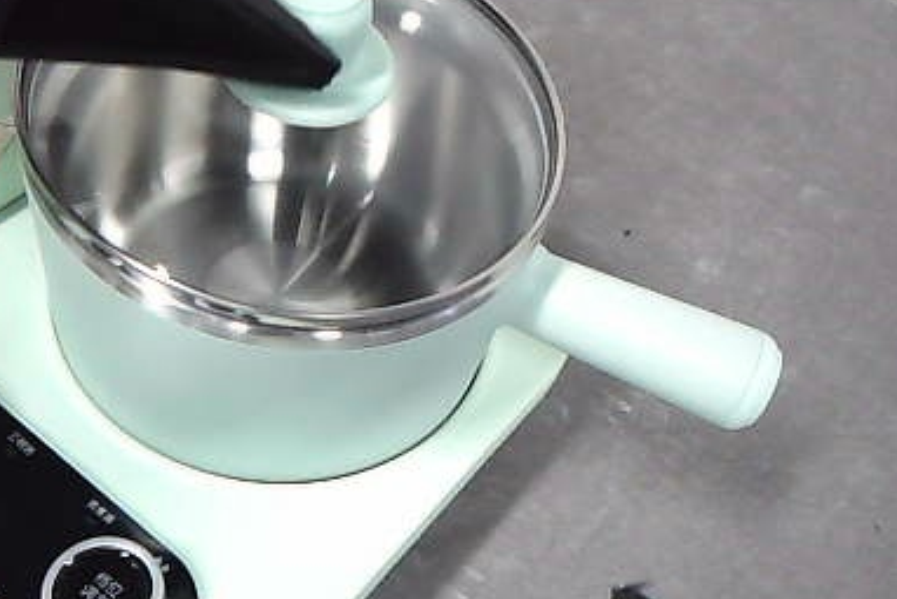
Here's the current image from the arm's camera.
Q: Exceeds 0.044 m in width: the stubby mint-green handle at 707,365? Yes or no?
A: no
Q: What's your best estimate of how long the stubby mint-green handle at 707,365 is in m?
A: 0.079 m
Q: Please report the distance between the lens and the lid at 285,254. I need it in m.
A: 0.332 m
